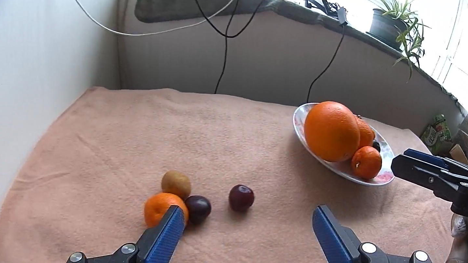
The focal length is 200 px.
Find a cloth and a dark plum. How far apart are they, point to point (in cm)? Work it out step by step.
Cloth: at (121, 139), depth ≈ 21.8 cm
Dark plum: at (198, 209), depth ≈ 16.3 cm
Offset across the image ≈ 13.5 cm
Depth offset = 21.8 − 16.3 = 5.5 cm
Straight-line distance = √(offset across the image² + depth offset²) = √(13.5² + 5.5²) = 14.6 cm
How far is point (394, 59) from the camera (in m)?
0.442
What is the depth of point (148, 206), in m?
0.141
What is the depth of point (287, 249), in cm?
16.2
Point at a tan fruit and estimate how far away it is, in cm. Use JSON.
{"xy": [175, 183], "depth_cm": 17.0}
